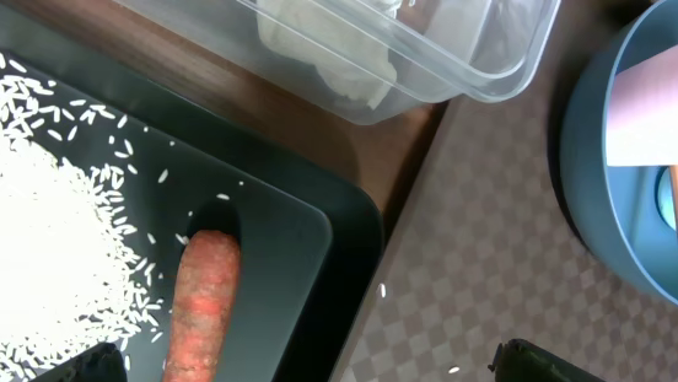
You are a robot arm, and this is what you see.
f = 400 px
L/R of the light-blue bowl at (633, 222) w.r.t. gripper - right
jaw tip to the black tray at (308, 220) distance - 0.123 m
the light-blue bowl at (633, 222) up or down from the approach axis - down
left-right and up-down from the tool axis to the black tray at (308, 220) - right 0.001 m / down 0.021 m
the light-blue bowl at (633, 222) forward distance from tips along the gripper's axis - 0.186 m
